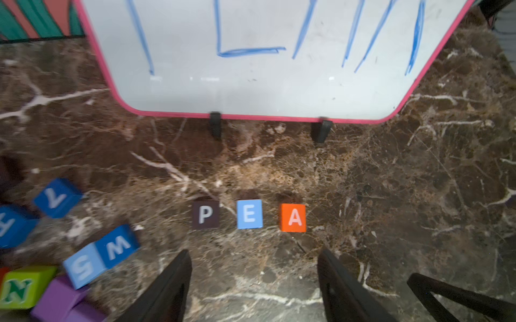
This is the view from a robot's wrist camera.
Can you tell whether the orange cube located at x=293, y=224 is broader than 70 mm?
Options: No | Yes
No
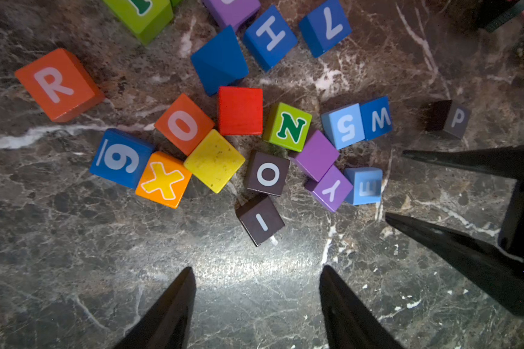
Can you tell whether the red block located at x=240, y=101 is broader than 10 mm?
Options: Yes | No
Yes
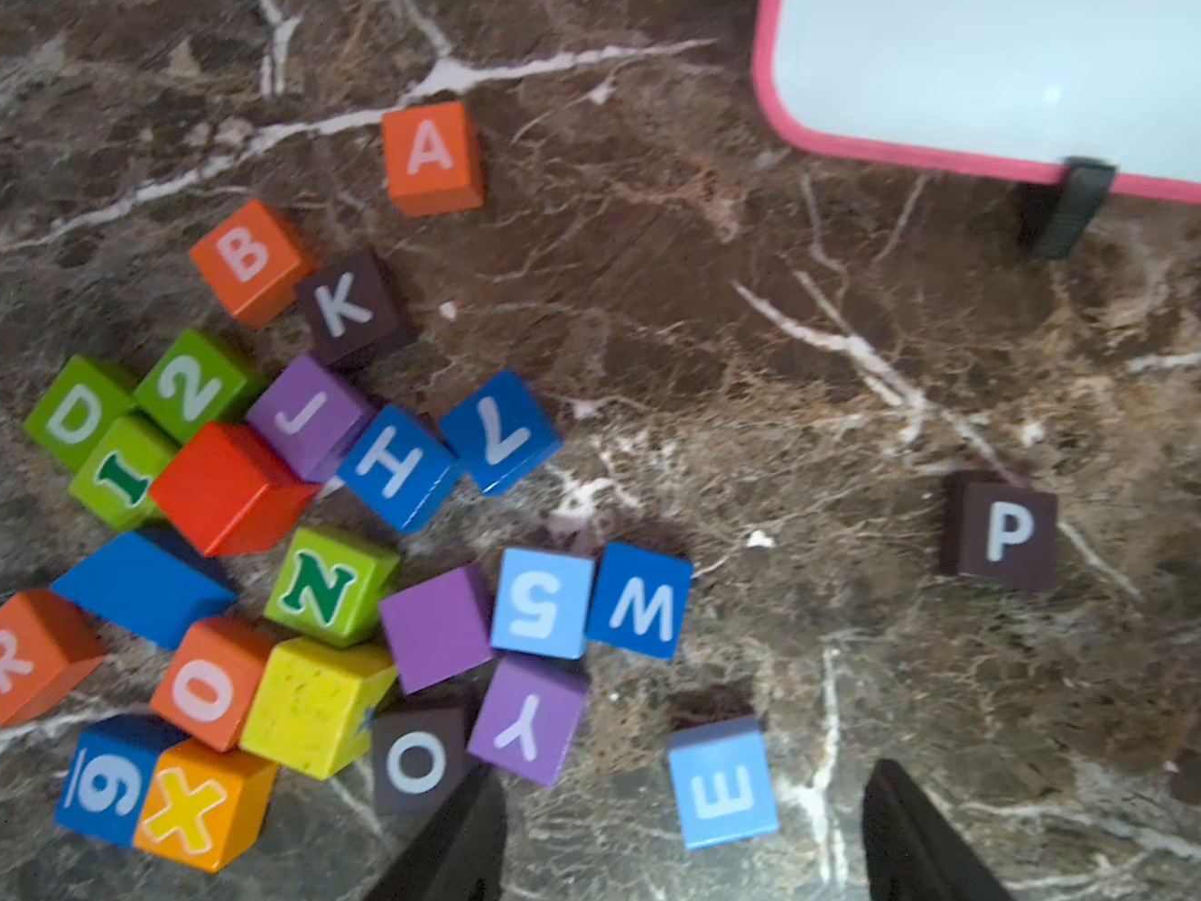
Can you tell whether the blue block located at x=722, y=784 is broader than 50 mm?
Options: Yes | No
No
